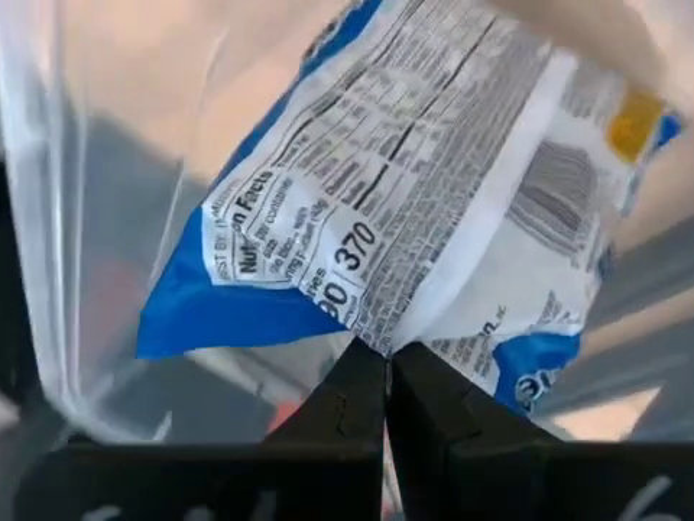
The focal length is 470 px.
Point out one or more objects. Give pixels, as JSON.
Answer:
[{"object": "blue-and-white packet", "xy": [391, 217]}]

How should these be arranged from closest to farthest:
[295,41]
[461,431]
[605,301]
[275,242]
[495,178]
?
[461,431] < [275,242] < [495,178] < [295,41] < [605,301]

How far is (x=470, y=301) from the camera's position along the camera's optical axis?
0.104m

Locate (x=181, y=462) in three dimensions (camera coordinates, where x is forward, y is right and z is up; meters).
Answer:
(0.034, -0.012, -0.015)

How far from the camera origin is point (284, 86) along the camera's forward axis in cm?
22.6

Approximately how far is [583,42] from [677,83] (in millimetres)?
37

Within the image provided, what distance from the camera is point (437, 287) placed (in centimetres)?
9.9

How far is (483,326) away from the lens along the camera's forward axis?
0.103 meters

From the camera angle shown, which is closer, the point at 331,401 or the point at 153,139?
the point at 331,401

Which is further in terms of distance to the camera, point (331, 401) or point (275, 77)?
point (275, 77)

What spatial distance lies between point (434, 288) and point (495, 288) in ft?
0.055

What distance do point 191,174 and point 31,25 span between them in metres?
0.112

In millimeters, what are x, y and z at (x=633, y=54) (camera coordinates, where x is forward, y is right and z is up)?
(168, 103, 74)

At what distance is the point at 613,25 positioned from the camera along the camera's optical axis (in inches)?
6.47

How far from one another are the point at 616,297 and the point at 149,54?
0.892 ft

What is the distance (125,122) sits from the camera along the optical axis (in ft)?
0.918

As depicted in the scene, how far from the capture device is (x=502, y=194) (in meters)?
0.113

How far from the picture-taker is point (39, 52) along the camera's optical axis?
0.850 feet
